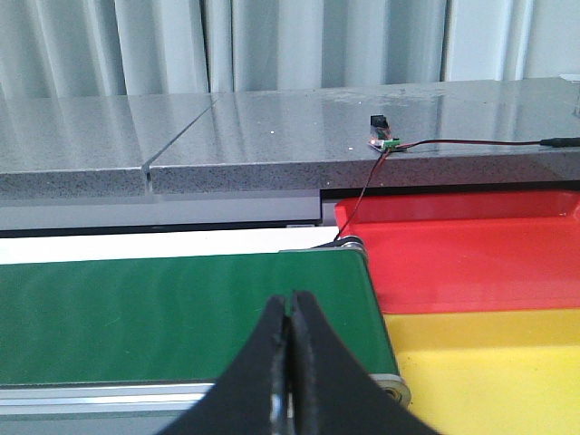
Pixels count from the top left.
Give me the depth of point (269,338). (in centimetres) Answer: 8.9
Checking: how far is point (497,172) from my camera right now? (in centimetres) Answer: 55.7
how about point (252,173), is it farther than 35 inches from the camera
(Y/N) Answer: N.
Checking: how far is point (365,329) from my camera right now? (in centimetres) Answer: 30.1
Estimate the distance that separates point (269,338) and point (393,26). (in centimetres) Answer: 117.3
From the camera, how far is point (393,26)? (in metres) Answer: 1.125
